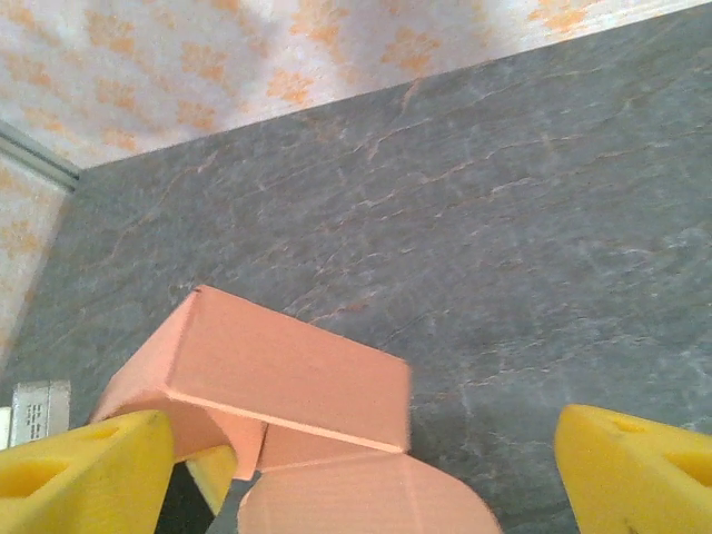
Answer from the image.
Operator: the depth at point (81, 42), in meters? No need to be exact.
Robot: Approx. 0.46m.
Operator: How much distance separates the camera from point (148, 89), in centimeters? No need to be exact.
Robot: Approx. 51cm.
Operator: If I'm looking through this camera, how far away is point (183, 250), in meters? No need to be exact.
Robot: Approx. 0.51m.
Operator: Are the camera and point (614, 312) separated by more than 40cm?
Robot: No.
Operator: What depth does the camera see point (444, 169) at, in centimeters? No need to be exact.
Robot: Approx. 41cm.
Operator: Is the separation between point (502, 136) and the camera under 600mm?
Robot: Yes.
